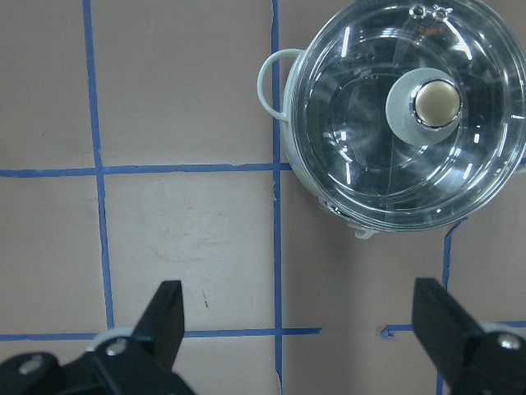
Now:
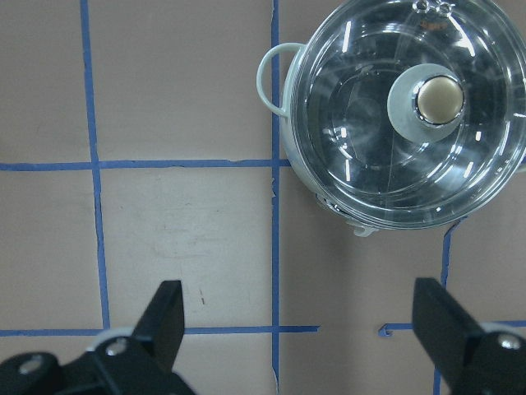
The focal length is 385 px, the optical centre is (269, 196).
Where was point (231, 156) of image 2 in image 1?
[233, 161]
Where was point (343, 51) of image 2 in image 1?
[342, 56]
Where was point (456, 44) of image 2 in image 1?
[453, 47]
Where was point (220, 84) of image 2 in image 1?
[221, 90]
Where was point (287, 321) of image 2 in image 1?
[289, 323]
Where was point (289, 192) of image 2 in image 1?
[291, 196]
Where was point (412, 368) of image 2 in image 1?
[414, 369]
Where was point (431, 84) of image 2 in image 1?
[428, 88]
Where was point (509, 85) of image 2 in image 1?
[506, 87]
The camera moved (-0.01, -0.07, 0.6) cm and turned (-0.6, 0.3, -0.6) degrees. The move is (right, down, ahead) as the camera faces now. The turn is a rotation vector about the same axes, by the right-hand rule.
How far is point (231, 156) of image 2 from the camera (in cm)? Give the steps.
Same point in image 1: (233, 161)
Lens distortion: small
With the camera's turn undone = (233, 161) rotated by (0.6, -0.3, 0.6) degrees = (231, 157)
Parallax in y = 157 - 156 = 1 px, too small to triangulate
Depth ~ 50.9 cm
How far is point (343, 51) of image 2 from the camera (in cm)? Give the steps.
Same point in image 1: (342, 56)
Lens distortion: small
With the camera's turn undone = (342, 56) rotated by (0.6, -0.3, 0.6) degrees = (342, 52)
Parallax in x = 342 - 343 = -1 px, too small to triangulate
Depth ~ 38.3 cm
